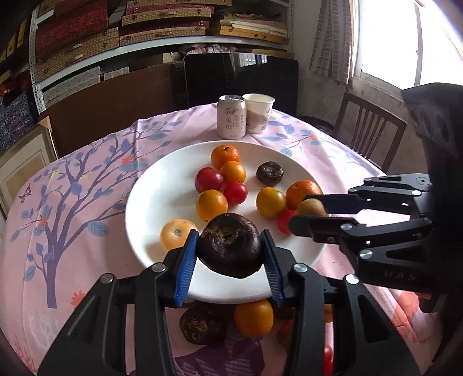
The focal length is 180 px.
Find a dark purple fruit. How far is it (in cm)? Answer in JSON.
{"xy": [229, 244], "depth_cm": 10.3}
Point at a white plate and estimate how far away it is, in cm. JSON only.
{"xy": [150, 202], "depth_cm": 21.9}
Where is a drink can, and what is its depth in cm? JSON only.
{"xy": [231, 120], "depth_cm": 34.8}
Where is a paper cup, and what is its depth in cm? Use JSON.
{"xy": [258, 113], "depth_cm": 36.2}
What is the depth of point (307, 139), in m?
0.375
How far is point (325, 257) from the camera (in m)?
0.185
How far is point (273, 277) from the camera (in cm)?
8.1
